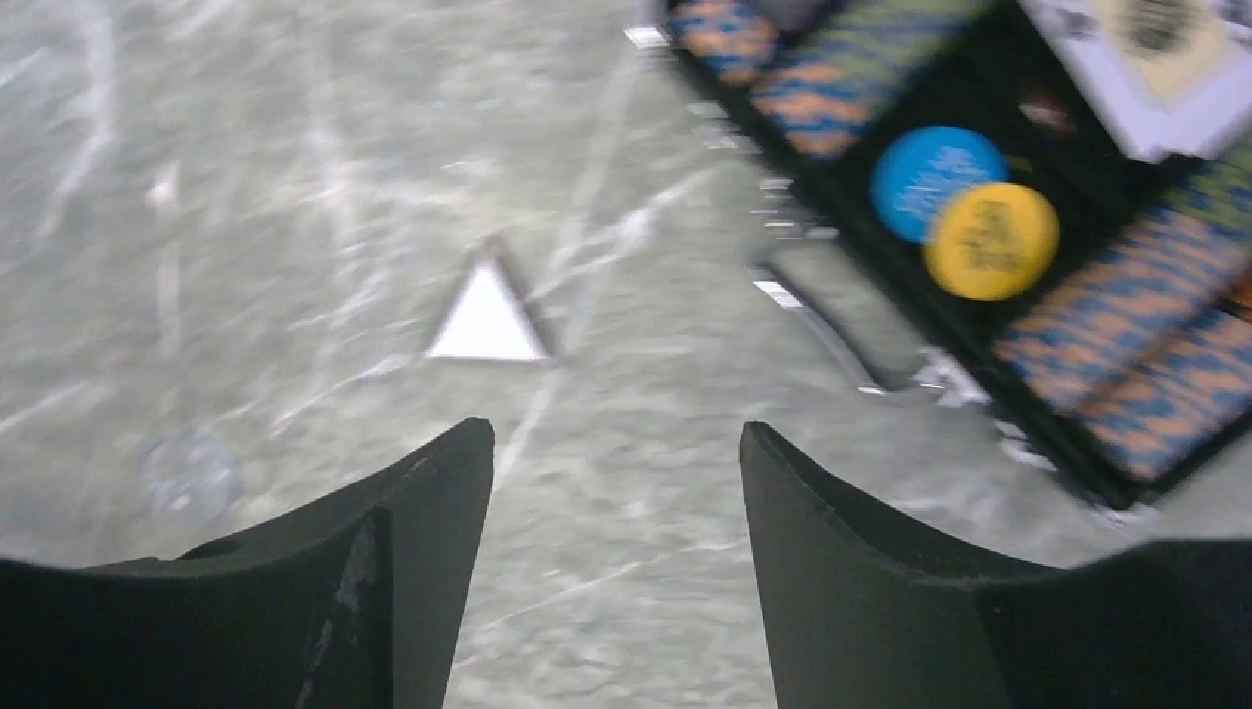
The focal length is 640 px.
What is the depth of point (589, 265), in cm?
30.3
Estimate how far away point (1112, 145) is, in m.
0.256
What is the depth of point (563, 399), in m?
0.316
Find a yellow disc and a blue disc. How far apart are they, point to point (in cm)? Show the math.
Yellow disc: at (991, 240), depth ≈ 27.0 cm
Blue disc: at (933, 172), depth ≈ 27.0 cm
Difference in the image plane ≈ 3.8 cm
Depth difference = 27.0 − 27.0 = 0.0 cm
Straight-line distance = √(difference in the image plane² + depth difference²) = √(3.8² + 0.0²) = 3.8 cm
